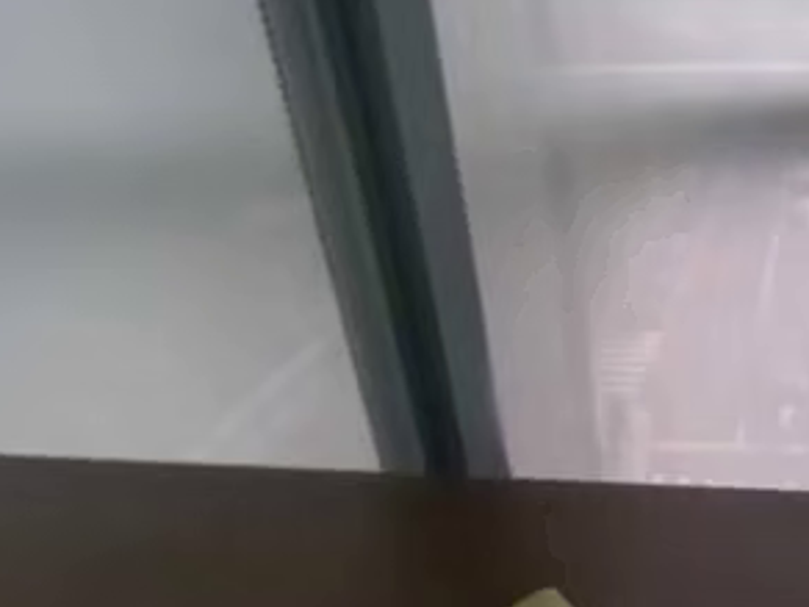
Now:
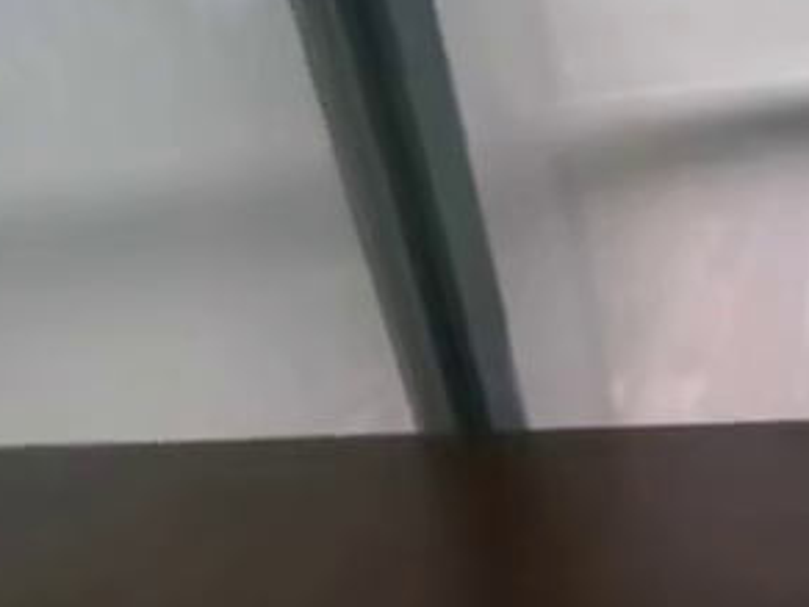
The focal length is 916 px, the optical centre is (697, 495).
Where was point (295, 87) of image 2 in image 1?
[242, 34]
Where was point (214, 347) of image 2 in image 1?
[133, 329]
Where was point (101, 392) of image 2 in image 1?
out of view
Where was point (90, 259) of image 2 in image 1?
out of view
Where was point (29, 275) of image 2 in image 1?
out of view
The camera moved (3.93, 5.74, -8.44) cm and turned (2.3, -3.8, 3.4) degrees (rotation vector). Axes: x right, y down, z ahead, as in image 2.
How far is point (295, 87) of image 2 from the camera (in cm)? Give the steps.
Same point in image 1: (242, 34)
Lens distortion: small
Corrected for the turn = (242, 34) rotated by (-2.3, 3.8, -3.4) degrees = (299, 117)
Shift in y = 117 − 87 = 30 px
Pixels from centre = 117 − 495 = -378 px
Depth = (focal length × move down − pixels from centre × move ahead) ÷ shift = (916 × 5.74 − (-378) × (-8.44)) ÷ 30 = (5257.84 − 3190.32) ÷ 30 = 2067.52 ÷ 30 = 68.9 cm
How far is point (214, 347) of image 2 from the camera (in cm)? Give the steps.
Same point in image 1: (133, 329)
Lens distortion: small
Corrected for the turn = (133, 329) rotated by (-2.3, 3.8, -3.4) degrees = (209, 403)
Shift in y = 403 − 347 = 56 px
Pixels from centre = 403 − 495 = -92 px
Depth = (focal length × move down − pixels from centre × move ahead) ÷ shift = (916 × 5.74 − (-92) × (-8.44)) ÷ 56 = (5257.84 − 776.48) ÷ 56 = 4481.36 ÷ 56 = 80.0 cm
